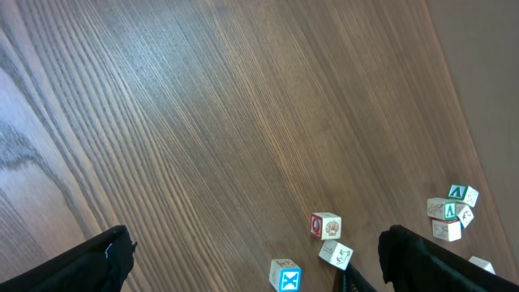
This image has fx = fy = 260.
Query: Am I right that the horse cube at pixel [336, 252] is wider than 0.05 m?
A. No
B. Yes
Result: A
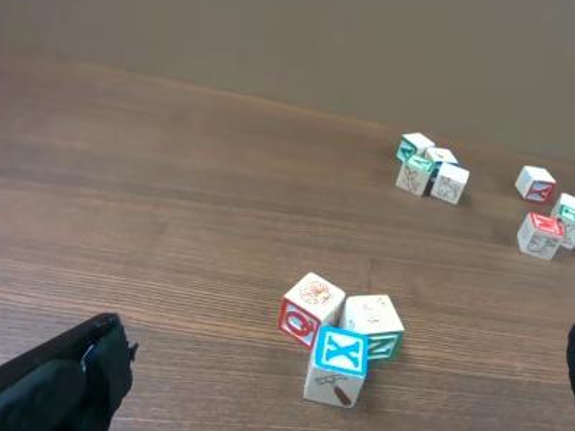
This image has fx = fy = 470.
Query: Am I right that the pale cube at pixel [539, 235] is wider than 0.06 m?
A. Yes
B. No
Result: B
